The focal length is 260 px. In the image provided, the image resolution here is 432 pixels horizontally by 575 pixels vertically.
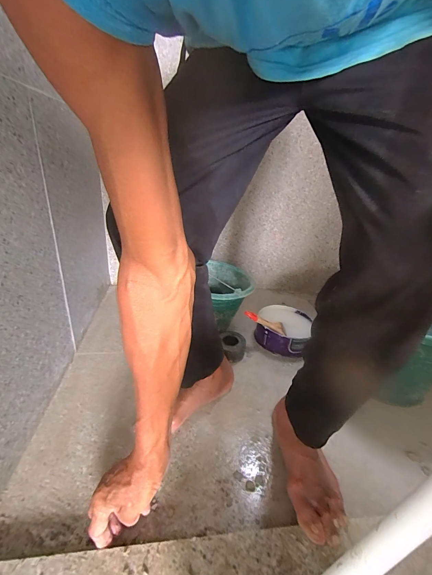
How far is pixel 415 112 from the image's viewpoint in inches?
9.60

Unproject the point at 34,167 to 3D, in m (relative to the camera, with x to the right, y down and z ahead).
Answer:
(-0.321, -0.212, 0.459)

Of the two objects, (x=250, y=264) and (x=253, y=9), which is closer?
(x=253, y=9)

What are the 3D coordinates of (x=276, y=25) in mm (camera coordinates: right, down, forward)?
(45, -196, 191)

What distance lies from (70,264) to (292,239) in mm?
798

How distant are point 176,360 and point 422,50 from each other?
1.344 feet

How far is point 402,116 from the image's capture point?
248 millimetres

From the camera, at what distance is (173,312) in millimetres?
289

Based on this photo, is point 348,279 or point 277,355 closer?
point 348,279

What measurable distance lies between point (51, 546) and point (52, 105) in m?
0.746

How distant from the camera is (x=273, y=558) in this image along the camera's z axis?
35.4 cm

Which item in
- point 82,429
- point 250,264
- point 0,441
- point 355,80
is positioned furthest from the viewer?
point 250,264

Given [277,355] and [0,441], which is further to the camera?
[277,355]

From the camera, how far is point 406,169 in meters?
0.238

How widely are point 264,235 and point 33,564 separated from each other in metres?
0.978

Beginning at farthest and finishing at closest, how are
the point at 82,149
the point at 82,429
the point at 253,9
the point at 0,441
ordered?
the point at 82,149, the point at 82,429, the point at 0,441, the point at 253,9

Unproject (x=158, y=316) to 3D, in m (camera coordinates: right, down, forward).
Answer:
(-0.062, 0.031, 0.283)

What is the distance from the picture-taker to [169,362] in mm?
306

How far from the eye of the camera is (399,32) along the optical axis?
0.258 metres

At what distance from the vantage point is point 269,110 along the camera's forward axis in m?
0.322

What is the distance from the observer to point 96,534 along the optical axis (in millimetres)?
339

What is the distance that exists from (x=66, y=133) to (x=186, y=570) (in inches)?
31.70

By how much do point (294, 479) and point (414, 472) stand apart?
0.885ft
